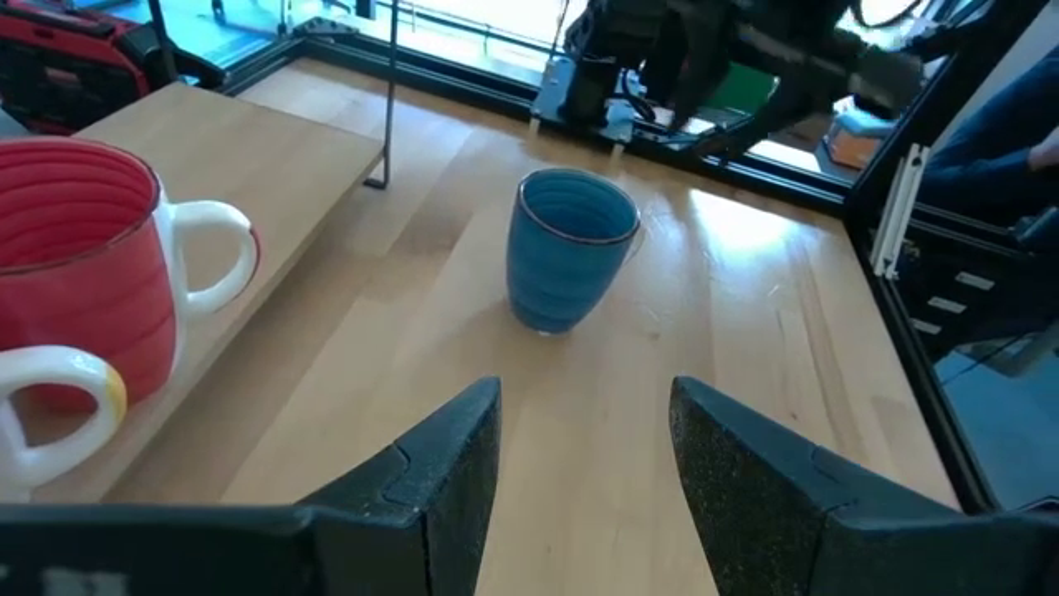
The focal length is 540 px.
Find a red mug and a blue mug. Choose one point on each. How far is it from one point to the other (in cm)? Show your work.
Red mug: at (96, 297), depth ~ 20.0 cm
Blue mug: at (575, 217), depth ~ 40.9 cm
Gap in the image plane ~ 20.6 cm
Depth gap = 40.9 - 20.0 = 20.9 cm
Straight-line distance = sqrt(gap in the image plane**2 + depth gap**2) = sqrt(20.6**2 + 20.9**2) = 29.3 cm
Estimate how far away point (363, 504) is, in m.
0.06
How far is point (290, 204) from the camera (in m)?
0.40
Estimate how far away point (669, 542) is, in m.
0.32
